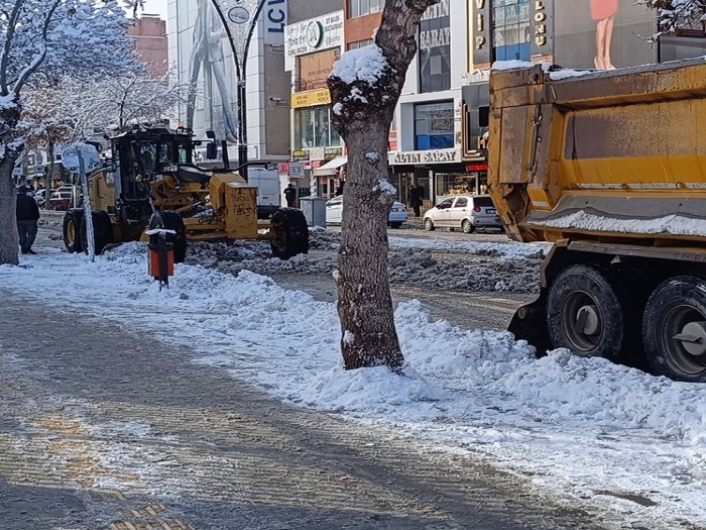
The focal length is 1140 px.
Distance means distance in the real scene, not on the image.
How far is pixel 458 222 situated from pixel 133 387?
97.8ft

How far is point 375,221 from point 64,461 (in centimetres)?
321

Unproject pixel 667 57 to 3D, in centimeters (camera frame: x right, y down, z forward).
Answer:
(1121, -743, 4127)

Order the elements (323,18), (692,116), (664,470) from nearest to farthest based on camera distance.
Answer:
(664,470), (692,116), (323,18)

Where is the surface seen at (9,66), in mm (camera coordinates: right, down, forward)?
(-7866, -4552, 25776)

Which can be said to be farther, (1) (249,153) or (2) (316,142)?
(1) (249,153)

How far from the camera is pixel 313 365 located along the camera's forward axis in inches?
395

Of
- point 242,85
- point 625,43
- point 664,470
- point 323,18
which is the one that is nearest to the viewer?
point 664,470

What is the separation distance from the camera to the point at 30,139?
6816cm

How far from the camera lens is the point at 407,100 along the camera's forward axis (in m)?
55.6

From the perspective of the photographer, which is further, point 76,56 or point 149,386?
point 76,56

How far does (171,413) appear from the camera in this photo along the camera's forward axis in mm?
8124

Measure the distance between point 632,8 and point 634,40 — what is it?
1.28m

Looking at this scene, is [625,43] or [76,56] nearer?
[76,56]

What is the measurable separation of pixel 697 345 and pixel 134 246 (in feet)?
52.6

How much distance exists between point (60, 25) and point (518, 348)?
68.8 ft

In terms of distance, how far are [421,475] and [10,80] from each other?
2143 cm

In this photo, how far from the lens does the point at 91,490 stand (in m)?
6.11

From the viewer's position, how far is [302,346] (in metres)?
11.1

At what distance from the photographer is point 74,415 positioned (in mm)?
8022

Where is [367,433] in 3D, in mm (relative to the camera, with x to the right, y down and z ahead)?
(94, 1098, 7465)

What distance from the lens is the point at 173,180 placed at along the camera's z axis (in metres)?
23.6

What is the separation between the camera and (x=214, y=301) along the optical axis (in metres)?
14.8
